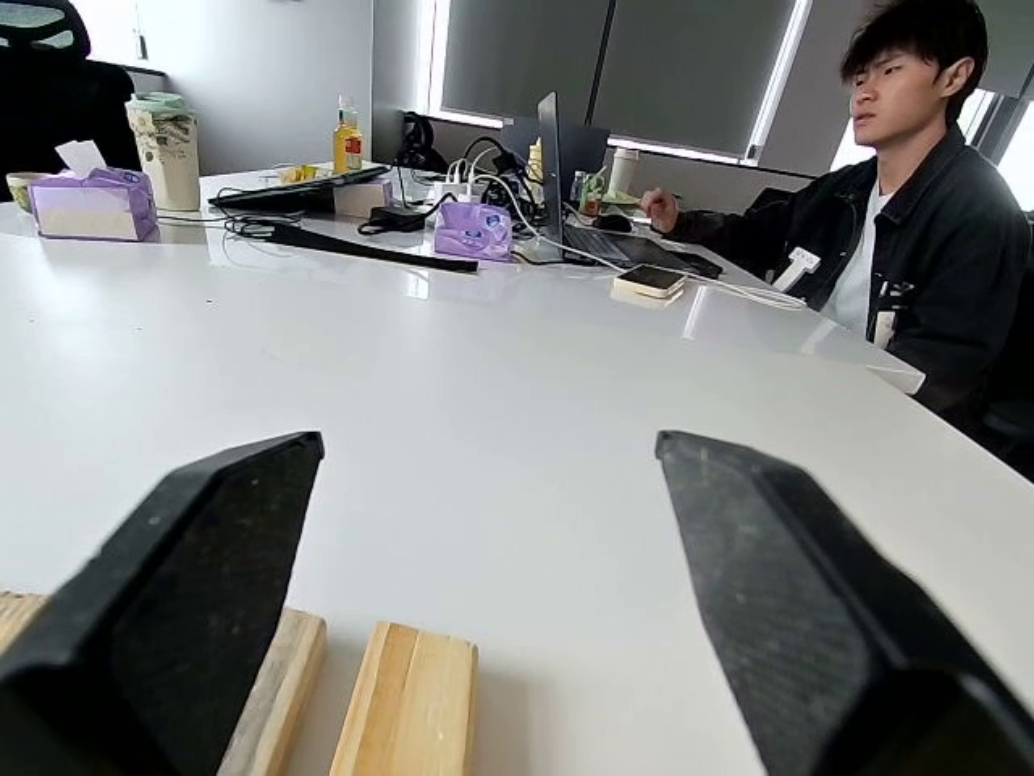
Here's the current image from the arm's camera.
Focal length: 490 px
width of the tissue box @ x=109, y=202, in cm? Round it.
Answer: 7 cm
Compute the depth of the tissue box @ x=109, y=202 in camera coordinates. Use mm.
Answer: It's roughly 513 mm from the lens.
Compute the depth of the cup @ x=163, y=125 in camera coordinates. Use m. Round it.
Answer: I'd say 0.63 m.
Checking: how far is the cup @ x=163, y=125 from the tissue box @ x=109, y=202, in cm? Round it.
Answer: roughly 19 cm
